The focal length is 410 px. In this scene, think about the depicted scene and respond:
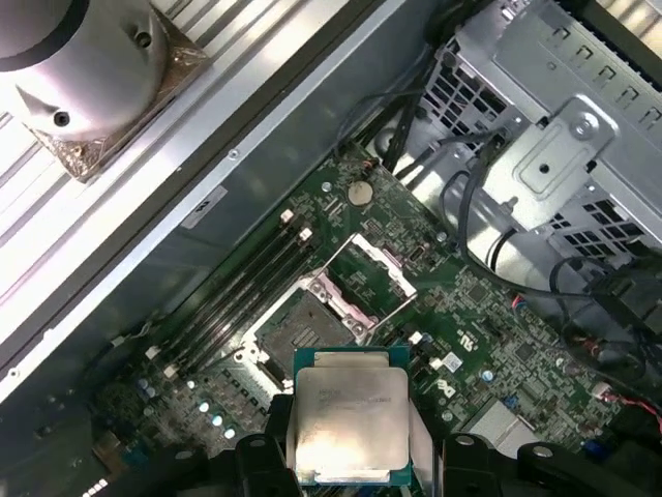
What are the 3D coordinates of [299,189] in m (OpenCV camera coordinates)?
(-0.024, -0.051, 0.334)

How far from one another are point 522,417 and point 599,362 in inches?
2.94

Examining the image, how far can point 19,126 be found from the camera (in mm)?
368

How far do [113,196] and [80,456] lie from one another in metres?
0.21

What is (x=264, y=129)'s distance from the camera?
186 millimetres

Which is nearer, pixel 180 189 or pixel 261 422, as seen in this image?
pixel 180 189

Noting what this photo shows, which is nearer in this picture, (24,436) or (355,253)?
(24,436)

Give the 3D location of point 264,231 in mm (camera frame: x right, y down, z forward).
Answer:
(-52, -17, 332)

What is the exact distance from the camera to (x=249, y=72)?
1.205 feet

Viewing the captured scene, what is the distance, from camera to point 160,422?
0.32 metres

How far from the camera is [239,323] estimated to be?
1.069 ft

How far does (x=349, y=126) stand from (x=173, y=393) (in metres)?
0.25

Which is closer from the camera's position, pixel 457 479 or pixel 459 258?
pixel 457 479

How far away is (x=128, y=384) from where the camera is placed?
0.33 m

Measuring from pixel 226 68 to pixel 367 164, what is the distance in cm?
16.5

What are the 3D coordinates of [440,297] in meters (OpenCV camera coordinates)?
(0.089, 0.035, 0.326)

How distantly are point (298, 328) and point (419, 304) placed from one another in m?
0.10

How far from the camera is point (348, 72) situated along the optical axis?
21.5 cm

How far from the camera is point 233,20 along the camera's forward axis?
0.37 m

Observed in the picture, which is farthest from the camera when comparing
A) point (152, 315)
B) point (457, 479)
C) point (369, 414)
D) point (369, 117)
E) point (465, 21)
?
point (369, 117)

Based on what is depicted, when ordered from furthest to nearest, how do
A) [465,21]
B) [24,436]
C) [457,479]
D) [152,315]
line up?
[152,315] → [465,21] → [24,436] → [457,479]

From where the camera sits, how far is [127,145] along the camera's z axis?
364 millimetres

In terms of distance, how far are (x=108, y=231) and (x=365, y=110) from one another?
0.804ft
